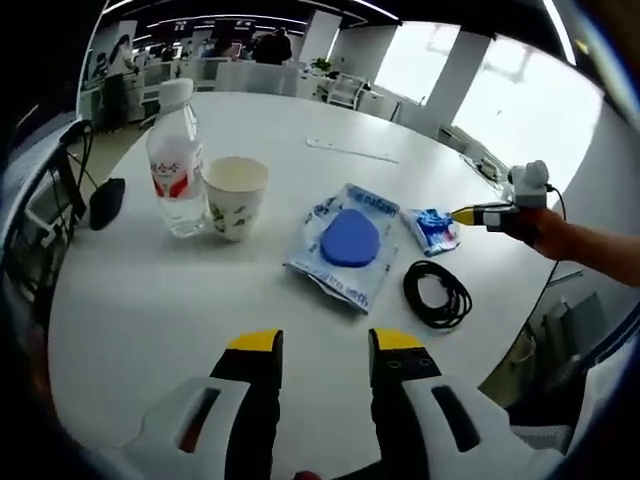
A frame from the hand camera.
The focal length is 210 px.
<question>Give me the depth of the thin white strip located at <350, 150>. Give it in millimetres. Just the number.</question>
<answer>524</answer>
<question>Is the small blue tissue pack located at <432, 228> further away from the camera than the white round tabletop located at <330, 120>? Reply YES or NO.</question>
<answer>NO</answer>
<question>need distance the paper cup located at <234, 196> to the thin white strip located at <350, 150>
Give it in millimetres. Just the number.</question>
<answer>423</answer>
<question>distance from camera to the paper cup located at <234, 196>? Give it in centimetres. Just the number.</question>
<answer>17.8</answer>
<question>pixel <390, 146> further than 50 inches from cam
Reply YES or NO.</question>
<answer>NO</answer>
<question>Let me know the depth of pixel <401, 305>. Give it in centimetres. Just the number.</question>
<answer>24.1</answer>
